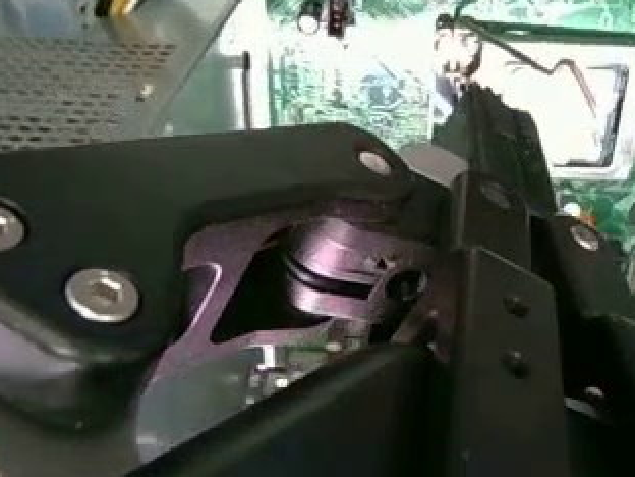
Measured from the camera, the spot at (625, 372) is 9.1 centimetres away.
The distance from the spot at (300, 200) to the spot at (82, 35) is 14.0 centimetres.
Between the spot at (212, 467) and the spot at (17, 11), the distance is 20.1 centimetres.
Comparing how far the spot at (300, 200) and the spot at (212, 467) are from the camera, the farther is the spot at (300, 200).
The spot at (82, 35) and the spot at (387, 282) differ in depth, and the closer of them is the spot at (387, 282).
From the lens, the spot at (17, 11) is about 23.5 centimetres away.
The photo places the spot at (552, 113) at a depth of 23.5 centimetres.
